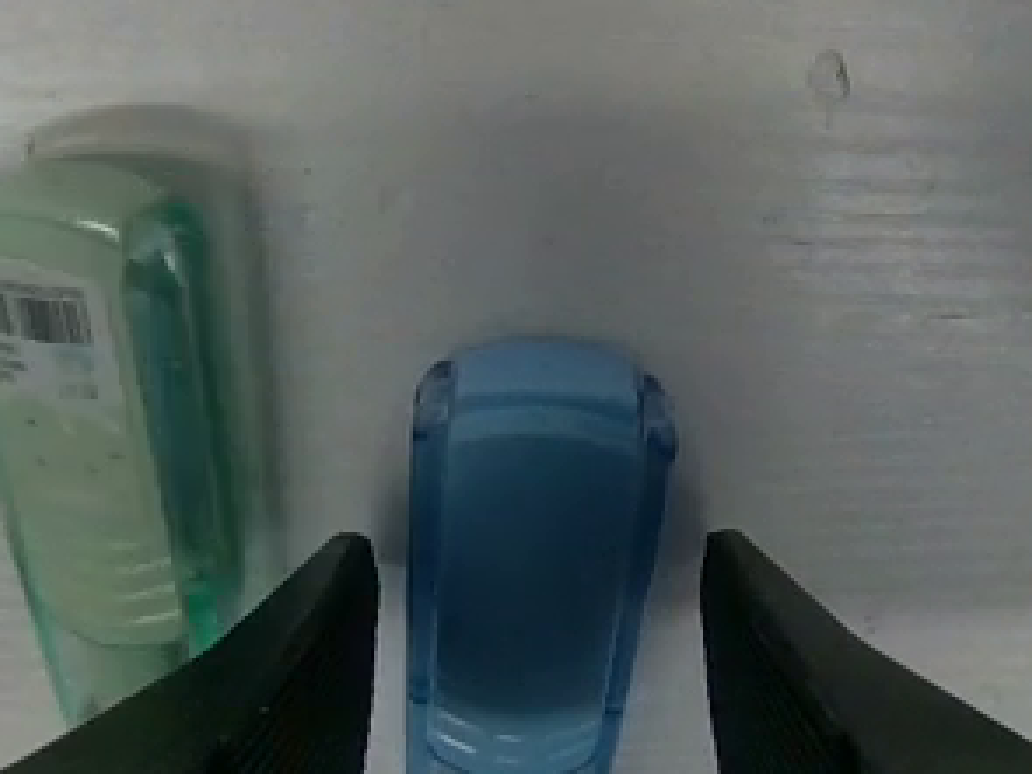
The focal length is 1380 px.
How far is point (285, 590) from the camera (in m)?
0.126
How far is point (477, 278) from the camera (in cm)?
14.2
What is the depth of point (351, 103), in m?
0.133
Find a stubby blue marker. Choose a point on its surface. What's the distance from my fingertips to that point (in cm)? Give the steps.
Where the fingertips would meet: at (539, 530), depth ~ 14.9 cm
Stubby blue marker: at (543, 439), depth ~ 13.6 cm
Forward = object depth - fingertip depth = 13.6 - 14.9 = -1.3 cm
Right of the fingertips ~ 0.1 cm
Down from the fingertips ~ -1.1 cm
Total distance = sqrt(forward**2 + right**2 + down**2) = sqrt((-1.3)**2 + 0.1**2 + (-1.1)**2) = 1.7 cm
